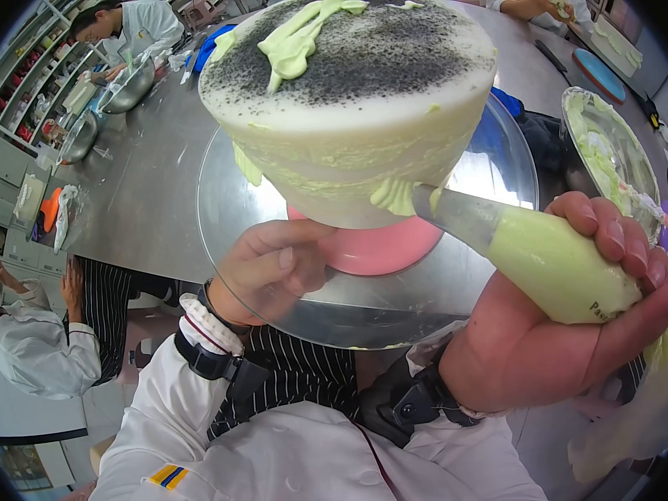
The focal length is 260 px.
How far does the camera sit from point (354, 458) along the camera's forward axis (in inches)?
8.14

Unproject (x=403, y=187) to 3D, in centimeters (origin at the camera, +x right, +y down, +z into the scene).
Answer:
(3.1, -2.8, 11.0)

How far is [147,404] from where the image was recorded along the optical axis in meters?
0.196

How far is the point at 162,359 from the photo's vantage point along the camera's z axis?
0.223m

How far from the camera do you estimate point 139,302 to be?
1227 mm

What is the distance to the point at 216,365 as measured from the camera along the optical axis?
227mm

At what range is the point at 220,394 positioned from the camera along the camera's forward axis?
0.818 ft

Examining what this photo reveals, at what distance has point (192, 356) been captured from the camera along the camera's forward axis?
0.223 meters

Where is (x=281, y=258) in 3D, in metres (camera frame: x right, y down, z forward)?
(-0.037, 0.005, 0.179)

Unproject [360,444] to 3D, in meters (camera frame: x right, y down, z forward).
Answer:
(0.031, 0.219, 0.229)

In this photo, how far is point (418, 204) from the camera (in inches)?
4.48

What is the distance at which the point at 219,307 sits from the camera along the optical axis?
8.84 inches
